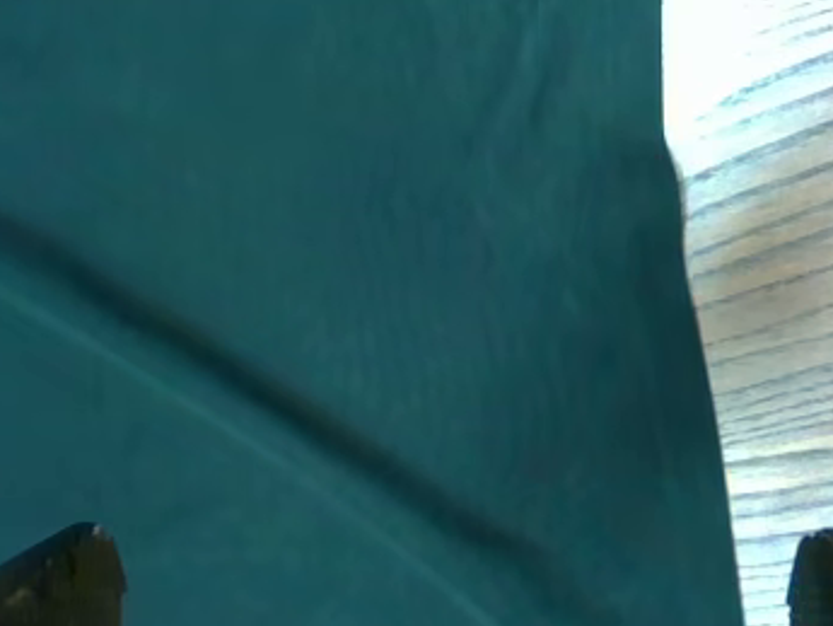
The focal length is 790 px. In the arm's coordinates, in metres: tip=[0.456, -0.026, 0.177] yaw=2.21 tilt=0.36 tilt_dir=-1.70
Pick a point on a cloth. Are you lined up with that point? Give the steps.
Cloth: at (184, 240)
Where the gripper would land: (597, 293)
Gap right in the picture ≈ -0.163 m
Gap up in the picture ≈ 0.010 m
Picture right, in the arm's axes = (cos(yaw), sin(yaw)) = (cos(2.21), sin(2.21)) = (-0.597, 0.803)
Picture up, in the arm's axes = (-sin(yaw), cos(yaw)) = (-0.803, -0.597)
Move = gap right · picture right + gap up · picture up = -0.163 · (-0.597, 0.803) + 0.010 · (-0.803, -0.597) = (0.089, -0.137) m
Goal = tip + move = (0.456, -0.026) + (0.089, -0.137) = (0.545, -0.163) m
Distance to move = √(0.089² + (-0.137)²) = 0.163 m
Lined up (within 0.02 m)? 0.163 ≥ 0.02, so no
